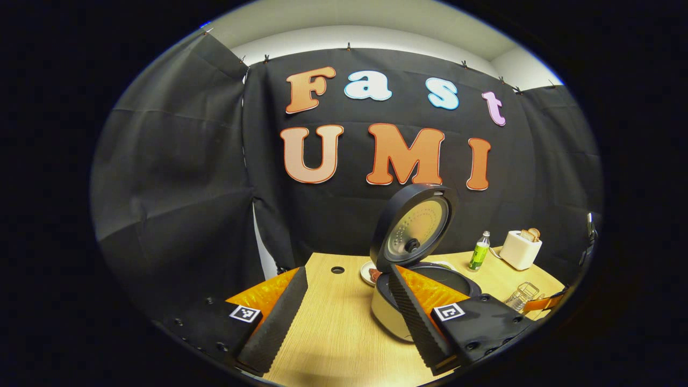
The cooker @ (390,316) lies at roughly 27.5 cm from the camera.
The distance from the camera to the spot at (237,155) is 75.1 cm.
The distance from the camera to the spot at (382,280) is 36.5 cm.
